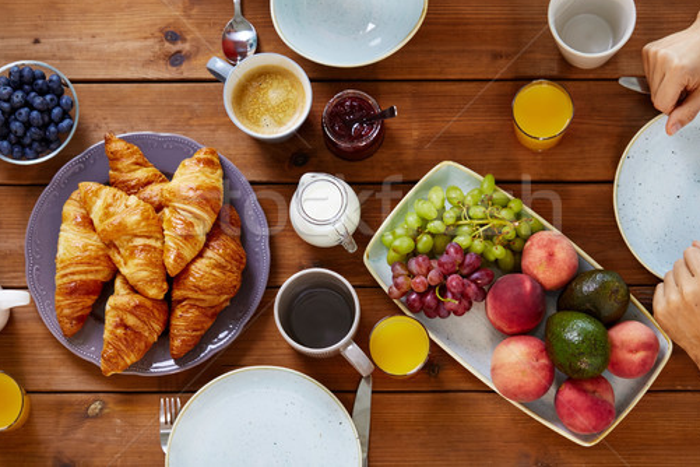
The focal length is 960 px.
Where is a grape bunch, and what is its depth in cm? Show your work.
Position in the image: (464, 225)
Edges: (382, 235), (541, 223)
Size in pixels = √((541 − 382)² + (235 − 223)²) = 159 px
Real size ≈ 16.1 cm
Distance = focal length × real size ÷ size in pixels = 960 × 16.1 ÷ 159 = 97.2 cm
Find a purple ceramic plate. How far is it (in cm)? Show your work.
Position in the image: (92, 326)
Edges: (28, 225), (266, 281)
Size in pixels = √((266 − 28)² + (281 − 225)²) = 244 px
Real size ≈ 25.2 cm
Distance = focal length × real size ÷ size in pixels = 960 × 25.2 ÷ 244 = 99.1 cm
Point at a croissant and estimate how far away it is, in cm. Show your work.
Position in the image: (206, 284)
Edges: (173, 358), (238, 214)
Size in pixels = √((238 − 173)² + (358 − 214)²) = 158 px
Real size ≈ 15.6 cm
Distance = focal length × real size ÷ size in pixels = 960 × 15.6 ÷ 158 = 94.8 cm
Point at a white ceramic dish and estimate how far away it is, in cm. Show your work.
Position in the image: (485, 337)
Edges: (387, 220), (625, 413)
Size in pixels = √((625 − 387)² + (413 − 220)²) = 306 px
Real size ≈ 31.4 cm
Distance = focal length × real size ÷ size in pixels = 960 × 31.4 ÷ 306 = 98.5 cm
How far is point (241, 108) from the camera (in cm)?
100.9
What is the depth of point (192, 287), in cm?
94.6
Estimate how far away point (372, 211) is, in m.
1.027
